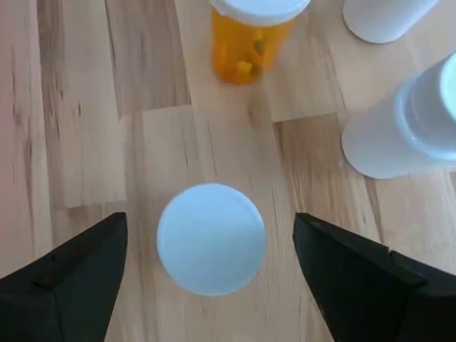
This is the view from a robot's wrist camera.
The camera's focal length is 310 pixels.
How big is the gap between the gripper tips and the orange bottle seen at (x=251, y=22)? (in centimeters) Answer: roughly 8.1 centimeters
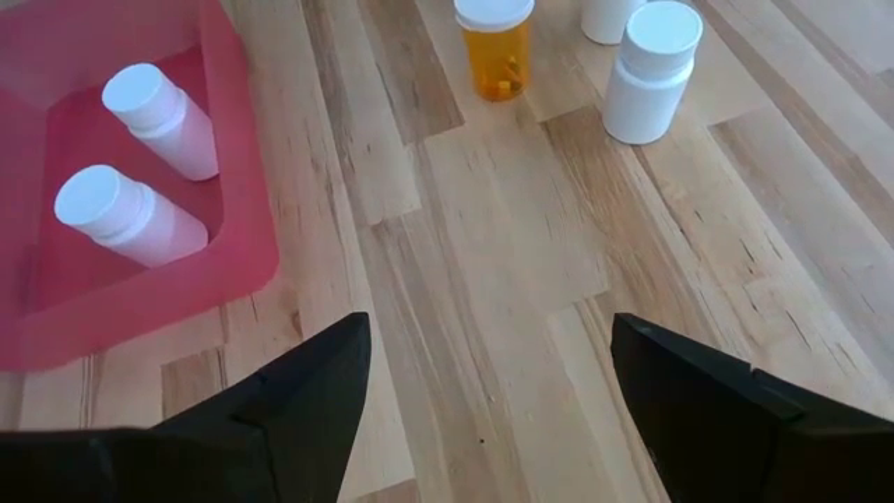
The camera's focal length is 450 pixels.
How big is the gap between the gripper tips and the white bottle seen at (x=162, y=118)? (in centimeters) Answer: roughly 25.9 centimeters
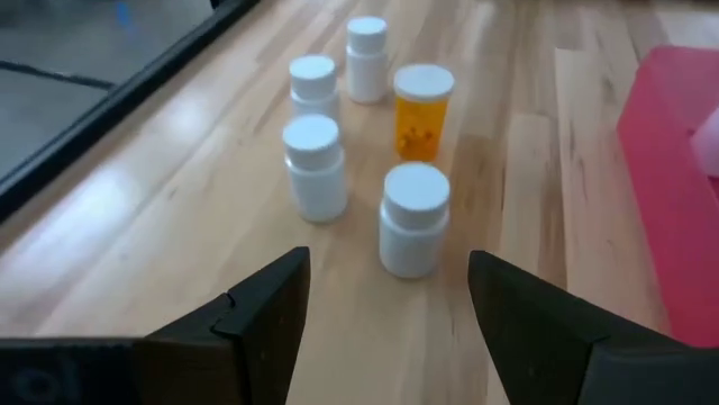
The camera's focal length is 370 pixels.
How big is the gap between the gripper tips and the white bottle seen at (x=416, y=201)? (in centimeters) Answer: roughly 8.5 centimeters
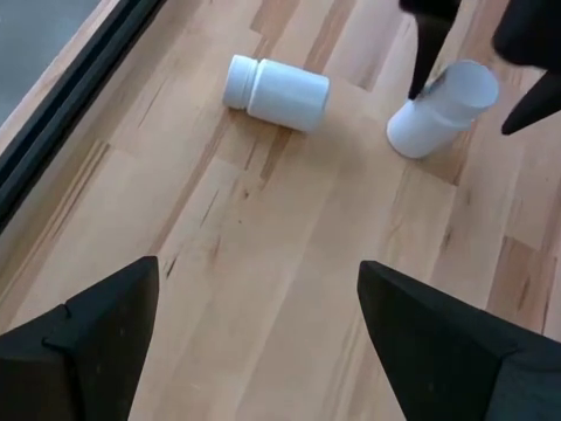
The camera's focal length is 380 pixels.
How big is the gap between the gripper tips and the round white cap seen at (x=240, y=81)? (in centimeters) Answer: roughly 18.2 centimeters
